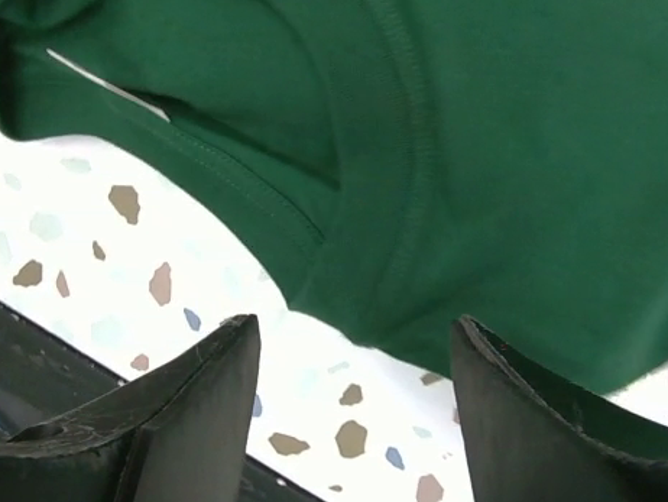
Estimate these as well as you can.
What distance separates the point at x=538, y=211 from the camera?
16.7 cm.
Which is the more distant of the point at x=480, y=158 and the point at x=226, y=181?
The point at x=226, y=181.
Please tell me whether the point at x=255, y=342 or the point at x=285, y=143 is farther from the camera.
The point at x=285, y=143.
